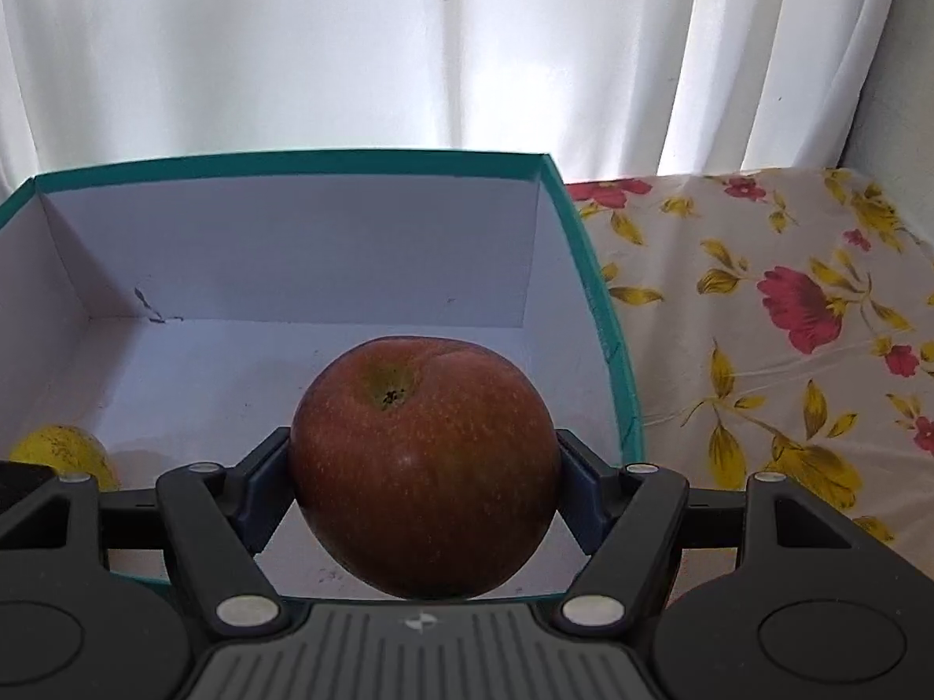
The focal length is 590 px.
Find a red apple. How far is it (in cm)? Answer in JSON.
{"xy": [422, 446], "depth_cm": 9.8}
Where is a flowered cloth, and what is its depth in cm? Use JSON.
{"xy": [798, 336], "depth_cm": 31.4}
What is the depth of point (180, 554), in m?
0.064
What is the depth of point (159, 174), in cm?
27.5
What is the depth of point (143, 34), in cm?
32.7
